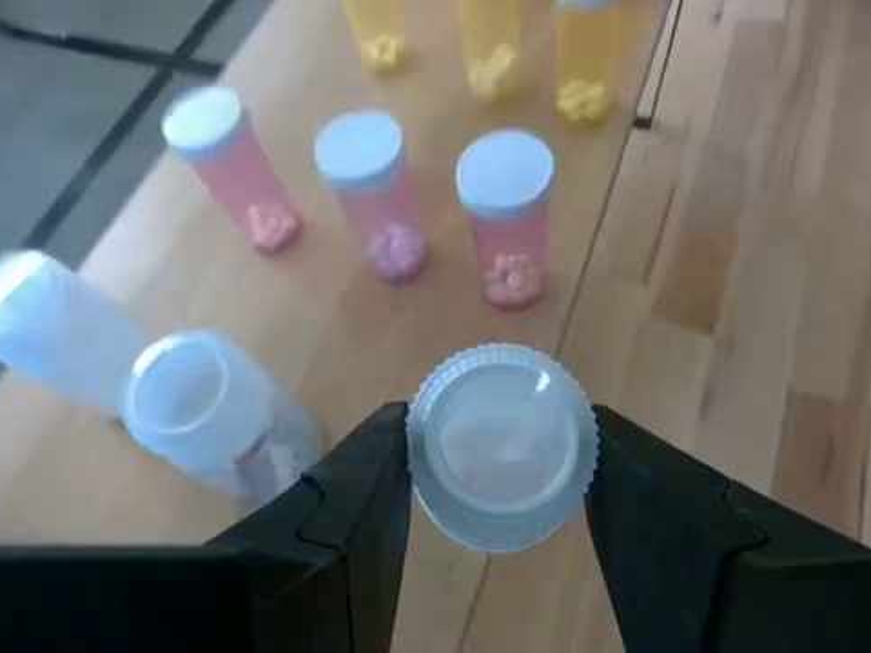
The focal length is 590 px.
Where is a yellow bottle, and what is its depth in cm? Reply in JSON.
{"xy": [583, 42], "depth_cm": 21.7}
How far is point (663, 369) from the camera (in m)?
0.343
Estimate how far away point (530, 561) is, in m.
0.307
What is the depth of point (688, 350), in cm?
34.6
